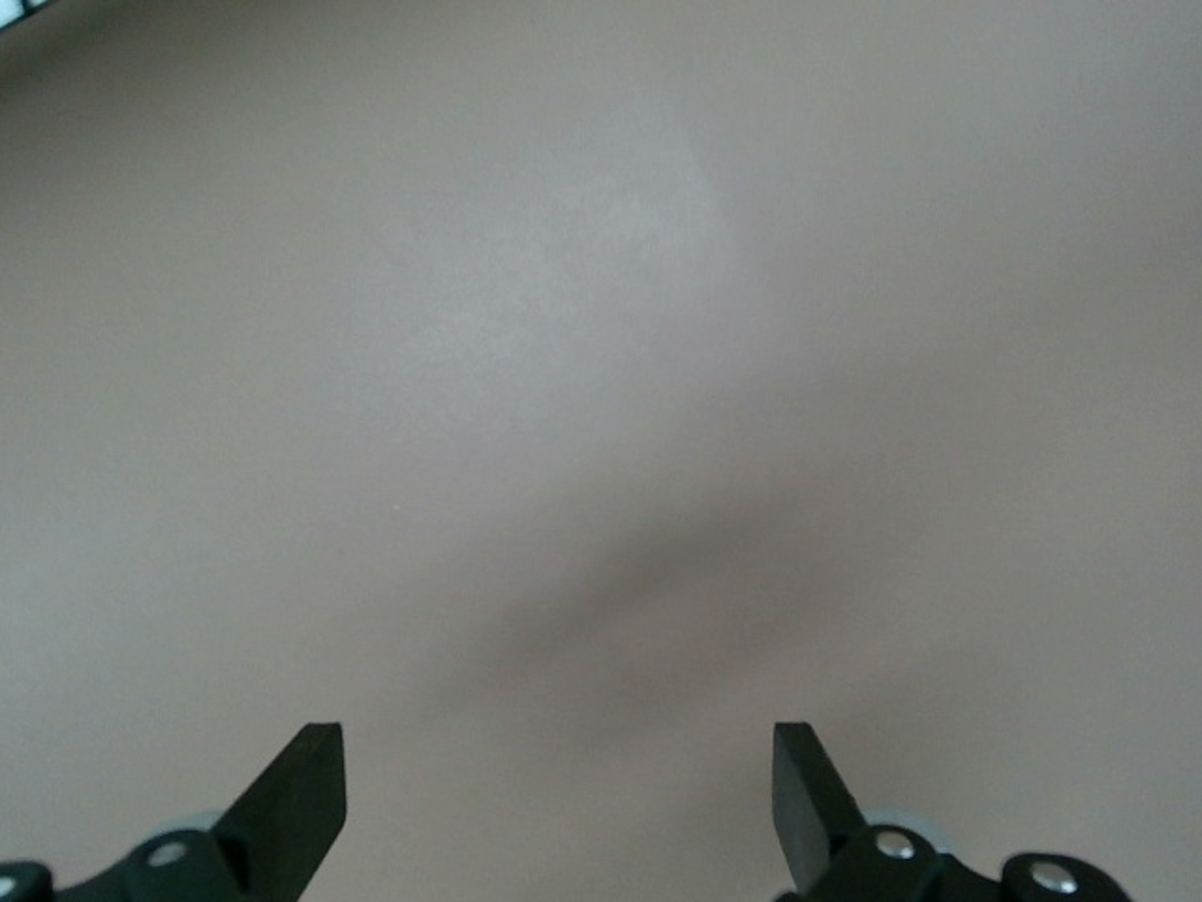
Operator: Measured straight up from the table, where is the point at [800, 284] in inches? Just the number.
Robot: 0.0
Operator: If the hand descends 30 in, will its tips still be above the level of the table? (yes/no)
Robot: No
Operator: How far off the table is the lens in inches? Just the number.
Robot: 18.1
